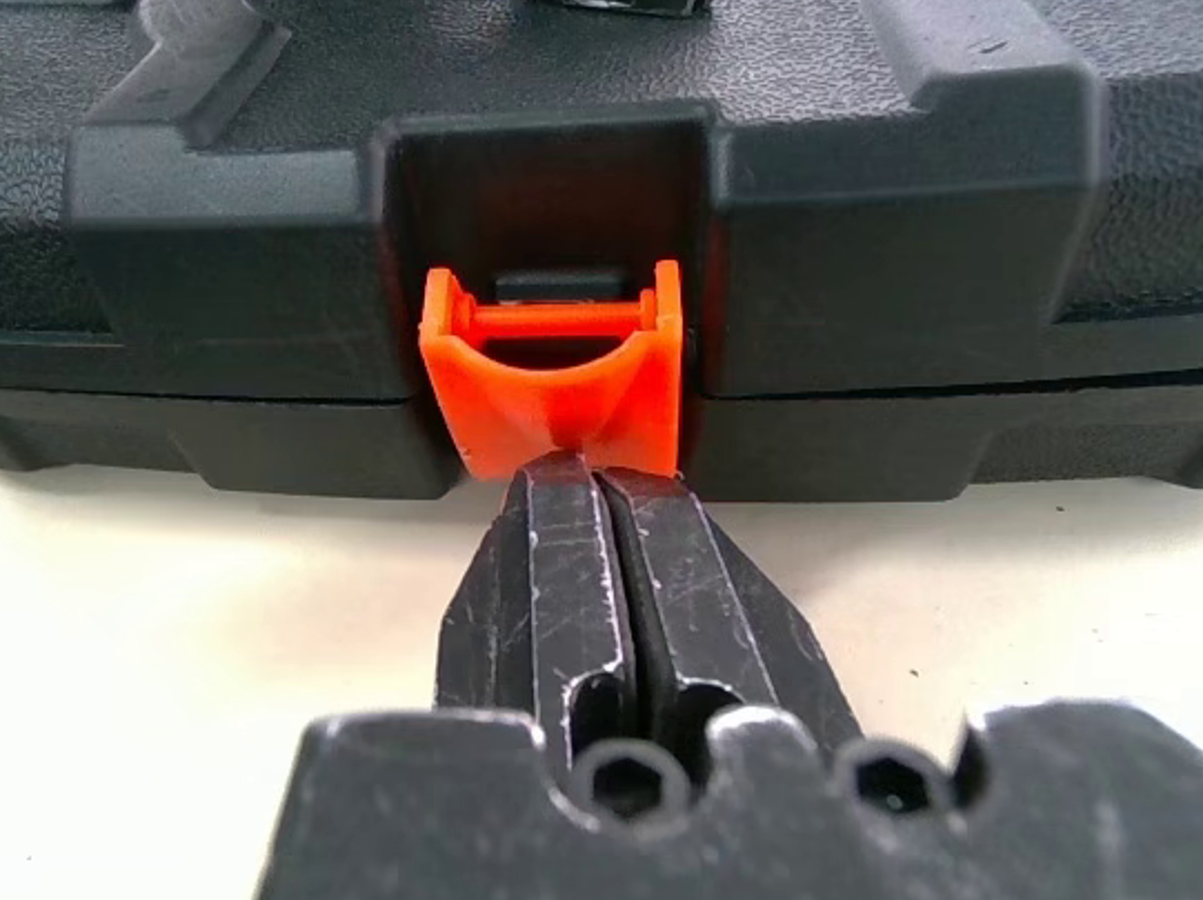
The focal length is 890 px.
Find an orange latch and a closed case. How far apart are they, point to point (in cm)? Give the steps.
Orange latch: pixel (554, 378), depth ~ 8.7 cm
Closed case: pixel (94, 178), depth ~ 9.6 cm
Gap across the image ~ 5.5 cm
Depth gap = 9.6 - 8.7 = 0.9 cm
Straight-line distance = sqrt(gap across the image**2 + depth gap**2) = sqrt(5.5**2 + 0.9**2) = 5.6 cm
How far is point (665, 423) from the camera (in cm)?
9.7
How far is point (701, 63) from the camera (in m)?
0.098
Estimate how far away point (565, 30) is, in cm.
10.8
